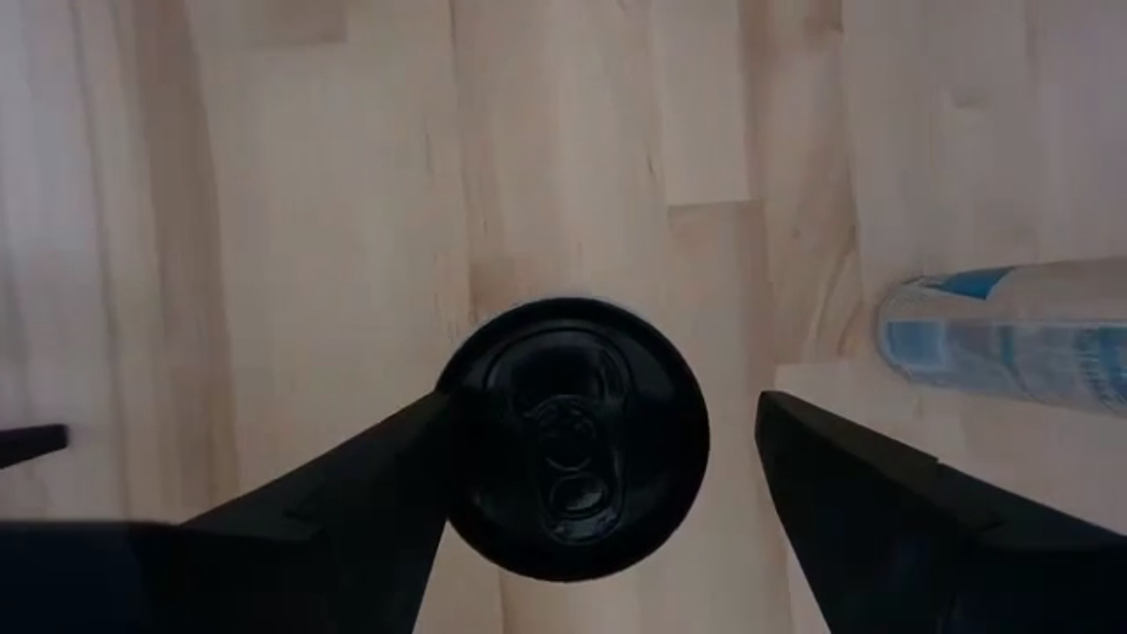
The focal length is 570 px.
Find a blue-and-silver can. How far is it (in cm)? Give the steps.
Location: (1008, 335)
Opposite edges: (1001, 268), (1001, 397)
Span in the image = 397 − 268 = 129 px
Real span ≈ 4.8 cm
Depth = focal length × real span / span in the image = 570 × 4.8 / 129 = 21.2 cm
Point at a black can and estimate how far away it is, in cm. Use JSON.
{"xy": [573, 462], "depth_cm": 11.2}
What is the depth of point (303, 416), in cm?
25.6
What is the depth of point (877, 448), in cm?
8.0
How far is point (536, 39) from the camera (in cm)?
25.8
